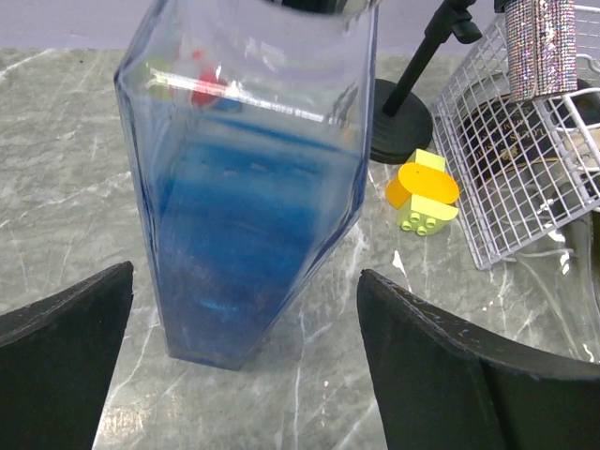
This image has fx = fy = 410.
Between the blue bottle at (x=248, y=187) and the wine rack at (x=520, y=159), the object the gripper's fingertips would have to travel farther to reach is the wine rack.
In camera directions, the toy bricks at (x=423, y=192) must be moved to the wine rack at (x=520, y=159) by 2.8 inches to the right, 1.0 inches up and 1.4 inches back.
